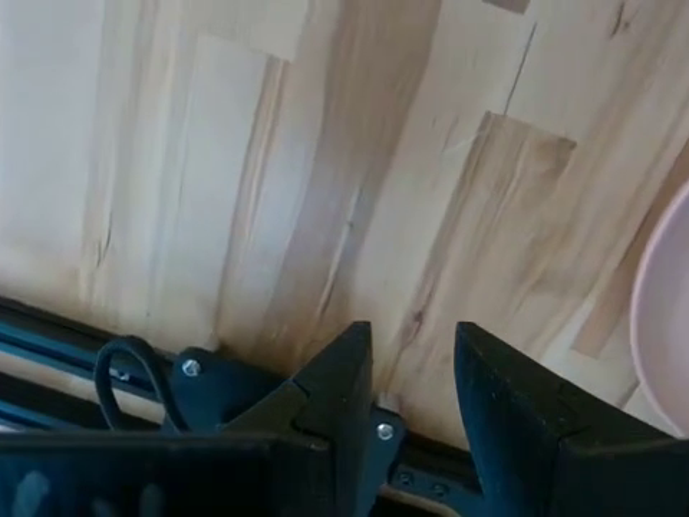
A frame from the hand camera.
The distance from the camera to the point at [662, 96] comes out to 19.1 centimetres.
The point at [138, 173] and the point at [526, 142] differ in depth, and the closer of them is the point at [526, 142].
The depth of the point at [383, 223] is 23.1 centimetres.
